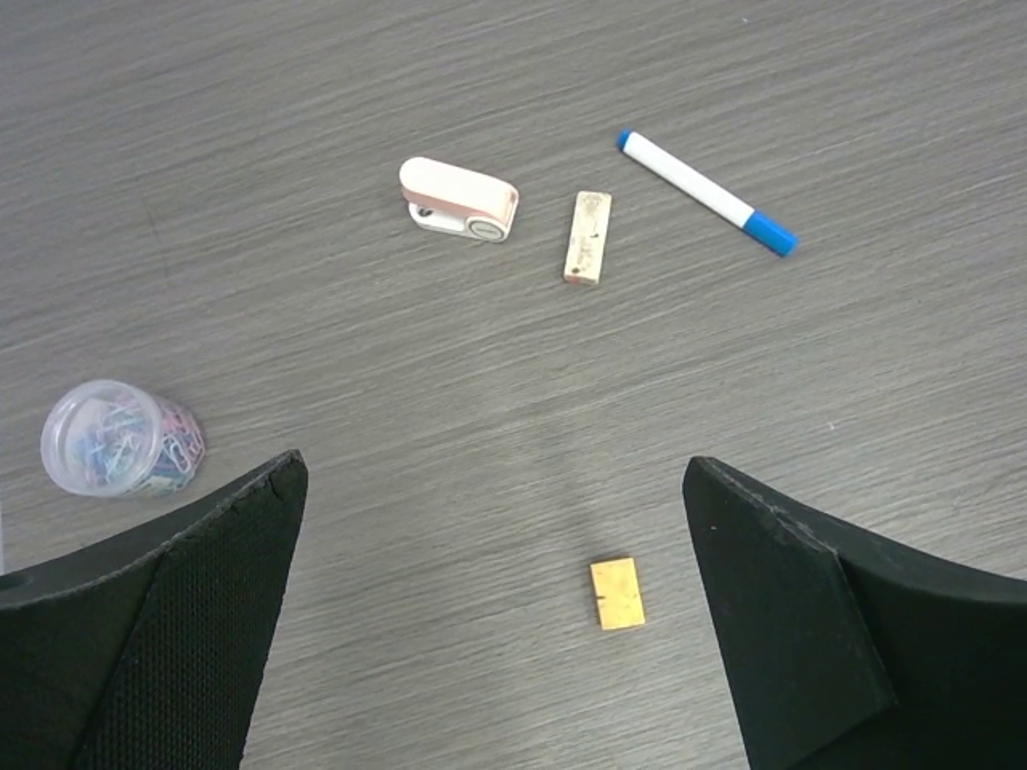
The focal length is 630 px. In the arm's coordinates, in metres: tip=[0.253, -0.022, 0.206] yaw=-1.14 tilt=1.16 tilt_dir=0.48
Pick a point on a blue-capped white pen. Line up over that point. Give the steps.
Blue-capped white pen: at (755, 223)
Going straight down, the gripper lands at: (546, 522)
Offset right in the picture ≈ 0.122 m
Offset up in the picture ≈ 0.163 m
Picture right, in the arm's axes = (cos(yaw), sin(yaw)) = (cos(-1.14), sin(-1.14)) = (0.418, -0.909)
Picture up, in the arm's axes = (-sin(yaw), cos(yaw)) = (0.909, 0.418)
Move = offset right * picture right + offset up * picture up = 0.122 * (0.418, -0.909) + 0.163 * (0.909, 0.418) = (0.199, -0.043) m
New position = tip + move = (0.253, -0.022) + (0.199, -0.043) = (0.452, -0.065) m
Length of the move = sqrt(0.199^2 + (-0.043)^2) = 0.204 m
Lined up before moving (within 0.02 m)? 0.204 >= 0.02, so no
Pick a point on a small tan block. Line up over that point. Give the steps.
Small tan block: at (615, 578)
Going straight down, the gripper lands at: (546, 522)
Offset right in the picture ≈ 0.034 m
Offset up in the picture ≈ -0.029 m
Picture right, in the arm's axes = (cos(yaw), sin(yaw)) = (cos(-1.14), sin(-1.14)) = (0.418, -0.909)
Picture up, in the arm's axes = (-sin(yaw), cos(yaw)) = (0.909, 0.418)
Move = offset right * picture right + offset up * picture up = 0.034 * (0.418, -0.909) + (-0.029) * (0.909, 0.418) = (-0.012, -0.043) m
New position = tip + move = (0.253, -0.022) + (-0.012, -0.043) = (0.241, -0.065) m
Length of the move = sqrt((-0.012)^2 + (-0.043)^2) = 0.045 m
Lined up before moving (within 0.02 m)? 0.045 >= 0.02, so no
